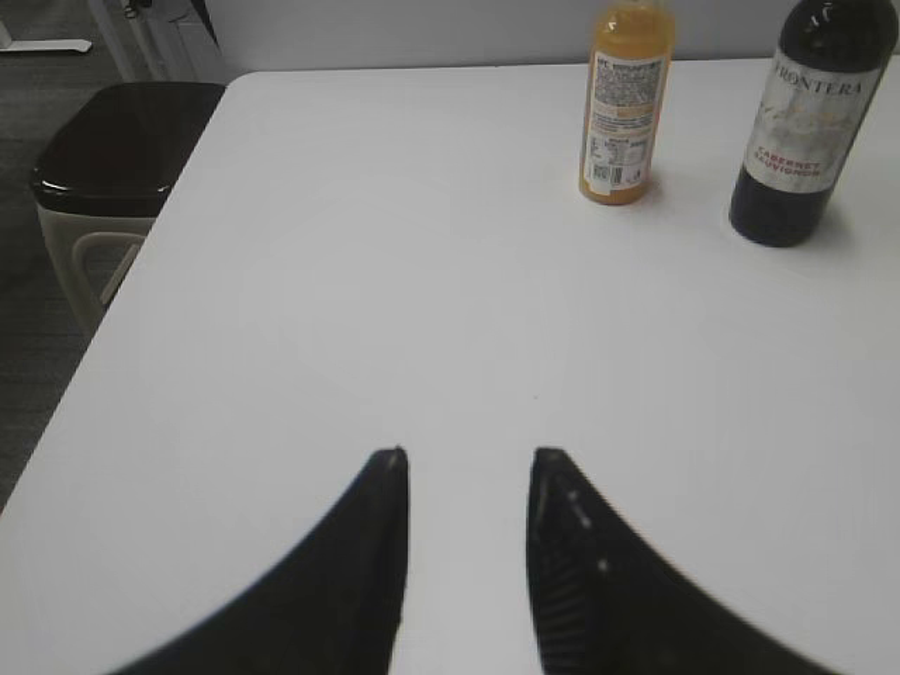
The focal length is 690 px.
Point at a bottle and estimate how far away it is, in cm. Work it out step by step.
Pixel: (836, 45)
Edge pixels: (763, 97), (855, 134)
Span in pixels = √((855 - 763)² + (134 - 97)²) = 99 px
True span ≈ 5.2 cm
Distance = focal length · true span / span in pixels = 690 · 5.2 / 99 = 36.2 cm
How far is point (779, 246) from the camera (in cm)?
42.9
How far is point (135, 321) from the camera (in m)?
0.414
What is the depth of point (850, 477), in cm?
32.5
